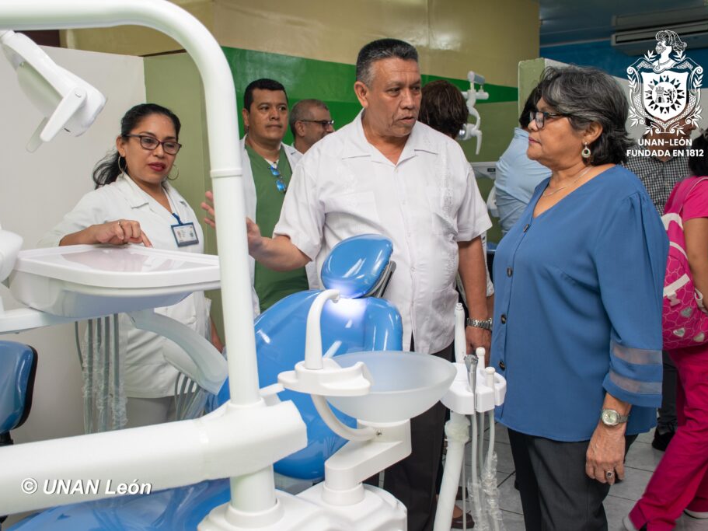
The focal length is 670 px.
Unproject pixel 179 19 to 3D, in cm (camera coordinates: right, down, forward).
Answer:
(-16, -23, 63)

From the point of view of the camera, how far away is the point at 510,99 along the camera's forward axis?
6.01 meters

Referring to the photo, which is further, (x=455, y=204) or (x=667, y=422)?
(x=667, y=422)

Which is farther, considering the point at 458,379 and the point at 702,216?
the point at 702,216

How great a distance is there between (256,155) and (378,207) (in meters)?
1.01

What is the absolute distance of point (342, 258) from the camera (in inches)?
52.6

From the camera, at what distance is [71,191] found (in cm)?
259

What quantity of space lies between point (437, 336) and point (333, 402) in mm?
1205

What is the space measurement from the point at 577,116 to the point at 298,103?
6.60ft

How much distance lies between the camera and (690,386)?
2.35 metres

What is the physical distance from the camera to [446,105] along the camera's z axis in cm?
276

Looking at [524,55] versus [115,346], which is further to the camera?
[524,55]

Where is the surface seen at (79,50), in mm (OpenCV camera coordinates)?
(-1051, -822, 2603)

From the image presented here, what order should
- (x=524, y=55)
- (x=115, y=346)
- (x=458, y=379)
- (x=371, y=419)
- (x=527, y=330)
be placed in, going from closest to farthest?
(x=371, y=419) < (x=458, y=379) < (x=115, y=346) < (x=527, y=330) < (x=524, y=55)

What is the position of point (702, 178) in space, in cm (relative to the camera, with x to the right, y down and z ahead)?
(120, -30, 229)

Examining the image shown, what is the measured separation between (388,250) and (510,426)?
1.73ft

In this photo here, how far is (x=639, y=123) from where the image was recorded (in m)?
4.24

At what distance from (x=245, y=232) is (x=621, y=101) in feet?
3.54

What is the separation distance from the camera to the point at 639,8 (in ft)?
28.6

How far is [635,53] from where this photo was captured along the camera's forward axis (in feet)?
33.6

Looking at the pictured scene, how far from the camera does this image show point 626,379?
4.44 ft

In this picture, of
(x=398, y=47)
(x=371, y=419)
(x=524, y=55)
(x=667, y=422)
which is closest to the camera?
(x=371, y=419)

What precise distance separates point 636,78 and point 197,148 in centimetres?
274
